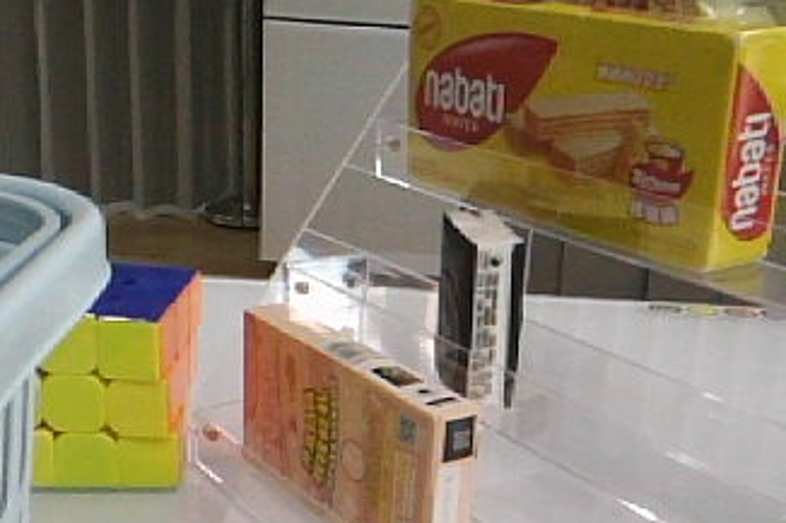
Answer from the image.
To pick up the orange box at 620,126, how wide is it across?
Best guess: 9.1 cm.
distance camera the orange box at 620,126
It's roughly 47.7 cm from the lens.
